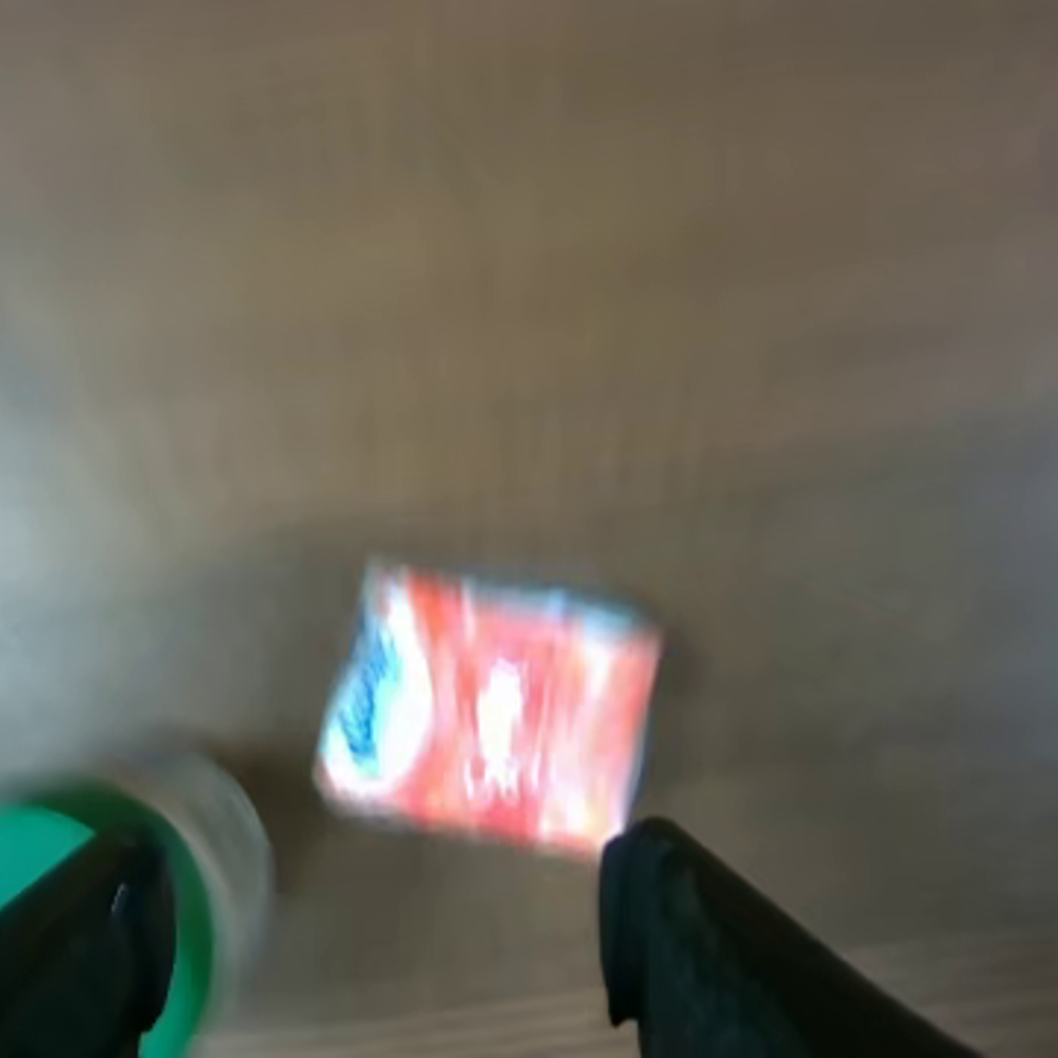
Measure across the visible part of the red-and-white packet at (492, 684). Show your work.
Real size ≈ 6.8 cm
Endpoints: (463, 837), (512, 586)
Size in pixels = sqrt((512 - 463)^2 + (837 - 586)^2) = 256 px
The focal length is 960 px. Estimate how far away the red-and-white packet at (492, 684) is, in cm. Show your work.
Depth = focal length * real size / size in pixels = 960 * 6.8 / 256 = 25.5 cm
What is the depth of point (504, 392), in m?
0.269
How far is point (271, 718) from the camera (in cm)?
26.3
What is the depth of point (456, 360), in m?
0.271
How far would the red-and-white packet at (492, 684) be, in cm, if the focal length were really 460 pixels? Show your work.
Depth = focal length * real size / size in pixels = 460 * 6.8 / 256 = 12.2 cm
